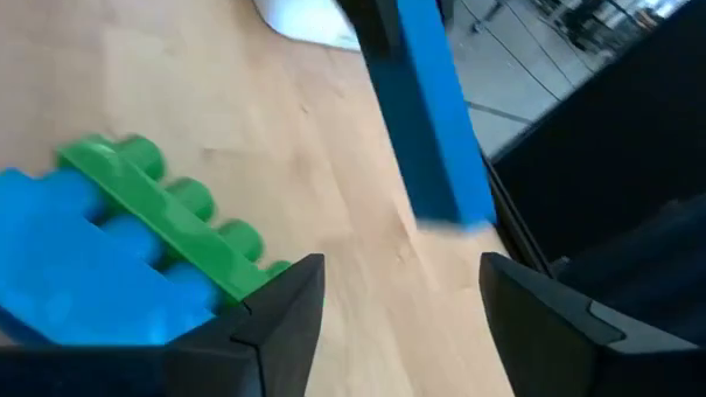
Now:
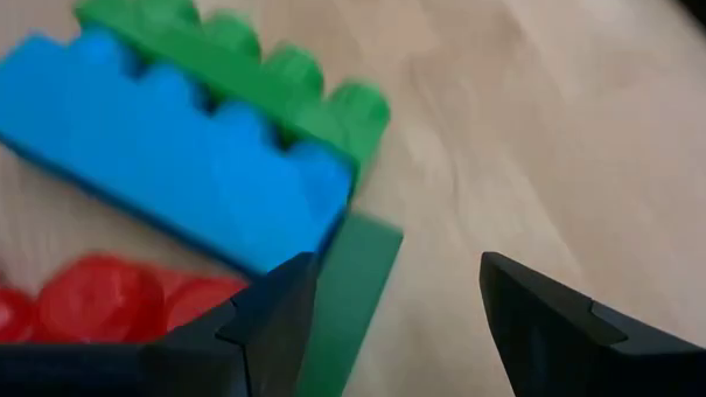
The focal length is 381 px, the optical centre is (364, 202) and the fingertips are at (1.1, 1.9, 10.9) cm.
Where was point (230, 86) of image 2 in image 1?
[183, 251]
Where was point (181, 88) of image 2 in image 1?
[141, 244]
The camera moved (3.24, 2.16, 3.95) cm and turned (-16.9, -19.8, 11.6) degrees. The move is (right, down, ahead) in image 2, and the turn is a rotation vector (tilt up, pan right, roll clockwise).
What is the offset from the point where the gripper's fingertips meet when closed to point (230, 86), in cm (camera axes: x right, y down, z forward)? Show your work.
Match in image 1: (183, 251)
Lens distortion: small
With the camera's turn undone = (183, 251) rotated by (16.9, 19.8, -11.6) degrees = (328, 158)
Parallax in x = 328 - 230 = 98 px
Pixels from centre = 328 - 364 = -36 px
Depth = (focal length · move right - pixels from centre · move ahead) / parallax = (381 · 3.24 - (-36) · 3.95) / 98 = (1234.44 - (-142.2)) / 98 = 1376.64 / 98 = 14.0 cm
Right of the camera = (x - centre x) · depth / focal length = (230 - 364) · 14.0 / 381 = -4.9 cm
Down from the camera = (y - centre y) · depth / focal length = (86 - 202) · 14.0 / 381 = -4.3 cm
From the fingertips = (right, down, depth) - fingertips = (-4.9, -4.3, 14.0) - (1.1, 1.9, 10.9) = (-6.0, -6.2, 3.1) cm
Is that point where the fingertips would close? no
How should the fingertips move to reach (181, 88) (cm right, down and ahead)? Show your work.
Match in image 1: (141, 244)
Lens distortion: small
With the camera's turn undone = (141, 244) rotated by (16.9, 19.8, -11.6) degrees = (294, 159)
Parallax in x = 294 - 181 = 113 px
Pixels from centre = 294 - 364 = -70 px
Depth = (focal length · move right - pixels from centre · move ahead) / parallax = (381 · 3.24 - (-70) · 3.95) / 113 = (1234.44 - (-276.5)) / 113 = 1510.94 / 113 = 13.4 cm
Right of the camera = (x - centre x) · depth / focal length = (181 - 364) · 13.4 / 381 = -6.4 cm
Down from the camera = (y - centre y) · depth / focal length = (88 - 202) · 13.4 / 381 = -4.0 cm
From the fingertips = (right, down, depth) - fingertips = (-6.4, -4.0, 13.4) - (1.1, 1.9, 10.9) = (-7.5, -5.9, 2.5) cm
Is that point where the fingertips would close? no
